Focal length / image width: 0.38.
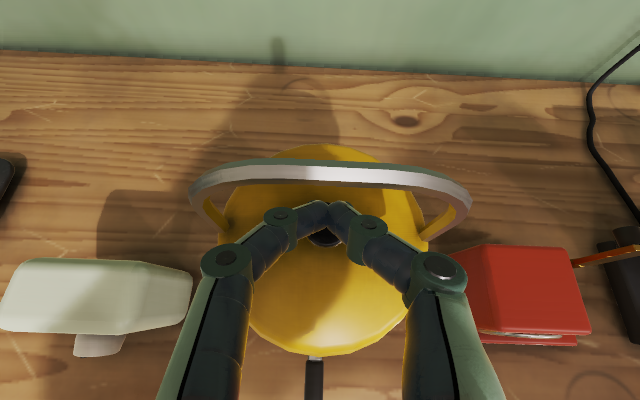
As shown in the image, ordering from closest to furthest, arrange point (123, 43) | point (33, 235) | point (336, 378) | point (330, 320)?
point (330, 320) < point (336, 378) < point (33, 235) < point (123, 43)

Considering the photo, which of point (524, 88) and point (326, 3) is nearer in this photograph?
point (326, 3)

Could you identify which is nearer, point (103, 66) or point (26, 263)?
point (26, 263)

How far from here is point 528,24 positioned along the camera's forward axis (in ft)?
1.045

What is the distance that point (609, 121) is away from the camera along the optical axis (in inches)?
14.32

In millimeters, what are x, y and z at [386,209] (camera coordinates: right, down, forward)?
(29, 4, 111)

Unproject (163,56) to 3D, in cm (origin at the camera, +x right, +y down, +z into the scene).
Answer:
(-23.2, -21.3, 38.0)

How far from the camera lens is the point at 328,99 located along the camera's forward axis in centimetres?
36.0

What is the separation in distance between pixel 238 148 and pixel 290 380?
0.857ft

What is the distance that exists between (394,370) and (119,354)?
0.260 m

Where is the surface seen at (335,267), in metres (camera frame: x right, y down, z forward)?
(0.006, 0.026, 0.099)

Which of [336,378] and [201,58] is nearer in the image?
[336,378]

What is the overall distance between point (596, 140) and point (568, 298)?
29.4 cm

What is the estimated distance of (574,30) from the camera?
324 millimetres

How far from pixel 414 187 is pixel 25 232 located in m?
0.408

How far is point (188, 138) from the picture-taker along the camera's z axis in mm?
329

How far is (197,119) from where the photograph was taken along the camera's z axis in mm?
340

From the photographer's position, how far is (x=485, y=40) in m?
0.340

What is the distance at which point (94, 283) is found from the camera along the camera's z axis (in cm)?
17.5

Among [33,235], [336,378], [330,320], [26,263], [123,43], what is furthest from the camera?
[123,43]

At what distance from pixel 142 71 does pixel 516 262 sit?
0.498 m

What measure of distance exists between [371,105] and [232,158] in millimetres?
203

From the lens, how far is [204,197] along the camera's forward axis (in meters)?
0.070
